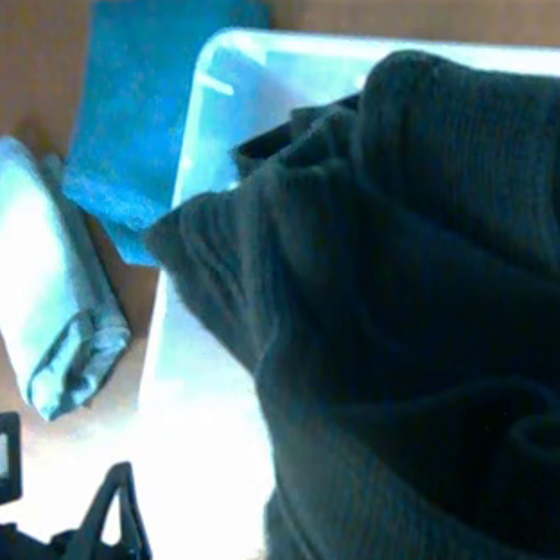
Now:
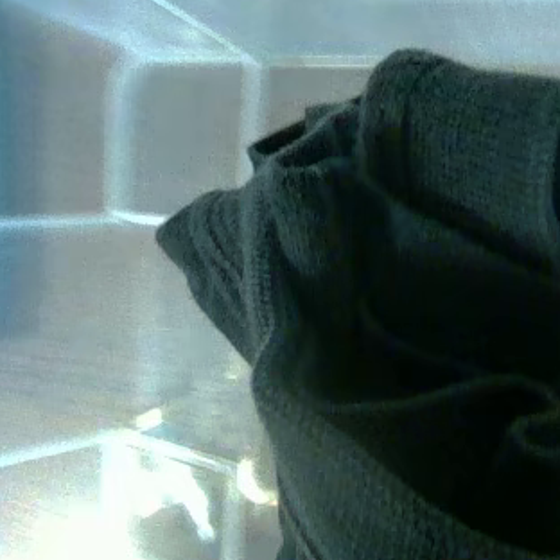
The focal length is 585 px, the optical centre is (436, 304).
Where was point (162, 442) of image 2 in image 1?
hidden
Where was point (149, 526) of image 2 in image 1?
hidden
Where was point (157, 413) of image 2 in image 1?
hidden
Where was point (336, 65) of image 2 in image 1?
hidden
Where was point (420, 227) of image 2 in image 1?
moved
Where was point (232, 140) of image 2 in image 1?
hidden
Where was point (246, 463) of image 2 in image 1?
hidden
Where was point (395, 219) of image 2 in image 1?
moved
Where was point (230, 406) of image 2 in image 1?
hidden
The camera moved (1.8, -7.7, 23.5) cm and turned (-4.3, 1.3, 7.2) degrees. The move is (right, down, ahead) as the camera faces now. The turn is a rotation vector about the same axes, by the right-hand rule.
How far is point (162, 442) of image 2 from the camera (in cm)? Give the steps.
In image 1: hidden, so can't triangulate
Estimated depth ≈ 27.1 cm
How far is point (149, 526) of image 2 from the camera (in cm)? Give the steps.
In image 1: hidden, so can't triangulate
Estimated depth ≈ 28.0 cm
